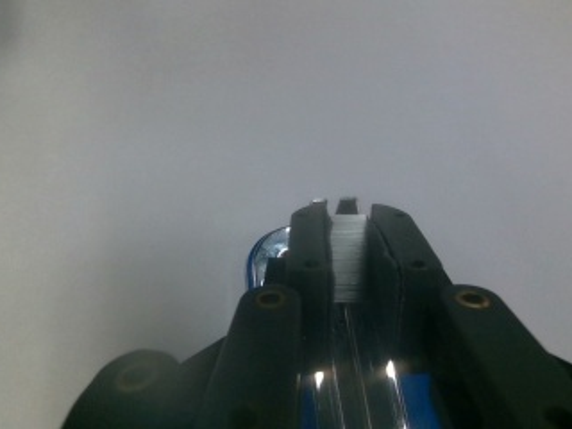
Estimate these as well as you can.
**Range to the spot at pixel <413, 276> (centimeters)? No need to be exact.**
7 centimetres

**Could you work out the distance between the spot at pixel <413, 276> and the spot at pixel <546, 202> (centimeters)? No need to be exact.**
13 centimetres

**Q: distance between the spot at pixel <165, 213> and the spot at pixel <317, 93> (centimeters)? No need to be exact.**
9 centimetres

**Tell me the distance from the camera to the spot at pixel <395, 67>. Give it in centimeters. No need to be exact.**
20 centimetres

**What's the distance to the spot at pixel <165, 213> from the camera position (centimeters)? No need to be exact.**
16 centimetres

